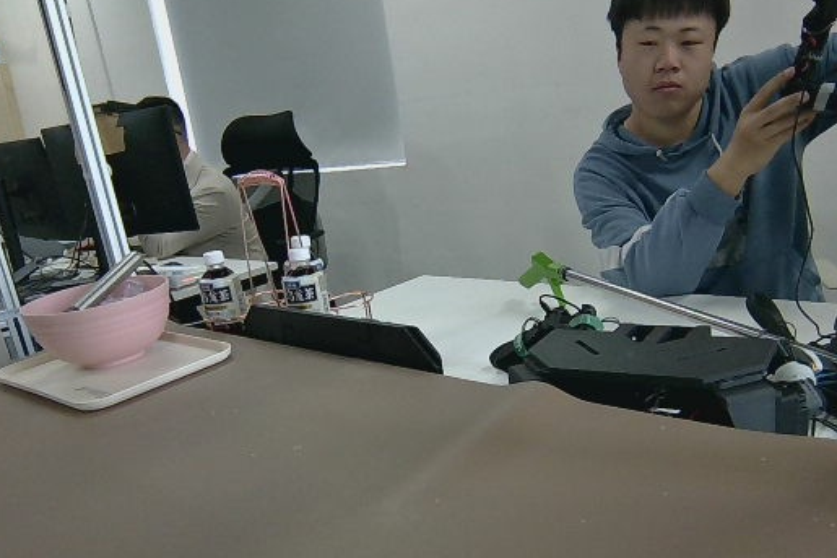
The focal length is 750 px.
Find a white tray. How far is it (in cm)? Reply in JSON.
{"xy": [176, 357], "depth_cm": 104.5}
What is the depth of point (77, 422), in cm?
86.0
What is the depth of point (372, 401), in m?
0.805
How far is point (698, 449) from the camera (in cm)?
60.7
